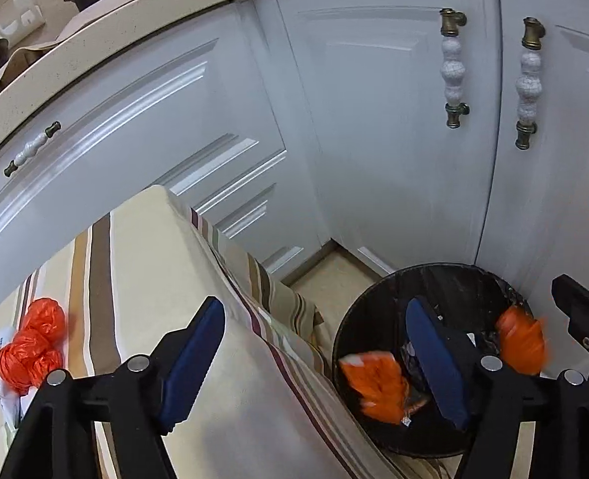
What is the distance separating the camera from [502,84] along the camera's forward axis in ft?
0.678

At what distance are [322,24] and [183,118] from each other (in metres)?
0.265

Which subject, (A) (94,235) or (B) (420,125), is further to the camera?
(B) (420,125)

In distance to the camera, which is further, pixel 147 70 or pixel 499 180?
pixel 147 70

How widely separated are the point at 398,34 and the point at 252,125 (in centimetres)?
34.0

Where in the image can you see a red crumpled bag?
(33, 351)

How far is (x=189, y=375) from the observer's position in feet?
0.279

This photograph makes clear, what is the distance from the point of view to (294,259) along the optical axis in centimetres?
80.1

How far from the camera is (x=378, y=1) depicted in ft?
0.814

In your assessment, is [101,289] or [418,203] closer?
[101,289]

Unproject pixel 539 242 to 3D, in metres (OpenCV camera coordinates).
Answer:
(0.279, 0.007, 0.273)

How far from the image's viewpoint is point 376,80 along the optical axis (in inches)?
13.36

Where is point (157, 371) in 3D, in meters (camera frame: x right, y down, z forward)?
(-0.039, 0.038, 0.076)

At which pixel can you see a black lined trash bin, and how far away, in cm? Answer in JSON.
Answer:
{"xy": [356, 336], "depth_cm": 41.6}

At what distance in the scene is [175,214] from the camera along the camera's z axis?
0.921 ft

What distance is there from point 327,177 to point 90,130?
46.3 cm

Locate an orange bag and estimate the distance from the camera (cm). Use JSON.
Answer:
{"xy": [378, 383], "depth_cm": 36.9}

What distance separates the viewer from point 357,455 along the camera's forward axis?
0.180 metres

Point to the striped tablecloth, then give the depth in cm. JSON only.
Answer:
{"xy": [216, 376], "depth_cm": 15.4}

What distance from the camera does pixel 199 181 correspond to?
0.542 m

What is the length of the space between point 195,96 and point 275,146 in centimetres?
20.0
